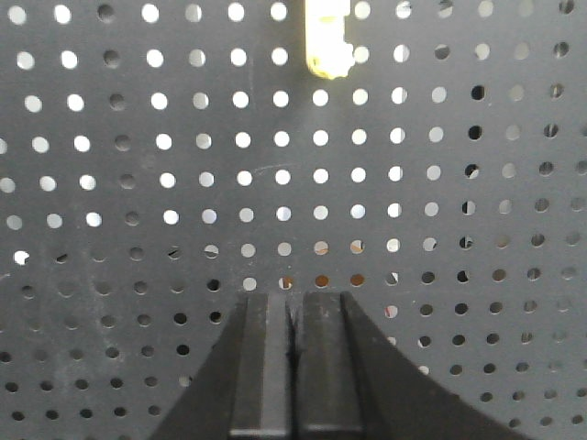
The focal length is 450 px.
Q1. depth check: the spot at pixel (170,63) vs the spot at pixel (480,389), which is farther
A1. spot at pixel (480,389)

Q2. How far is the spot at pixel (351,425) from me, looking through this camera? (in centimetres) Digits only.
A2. 7.1

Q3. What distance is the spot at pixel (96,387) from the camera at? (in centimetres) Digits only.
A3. 21.0

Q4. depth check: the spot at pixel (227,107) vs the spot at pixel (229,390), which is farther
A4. spot at pixel (227,107)

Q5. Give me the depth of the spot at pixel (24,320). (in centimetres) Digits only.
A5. 20.3

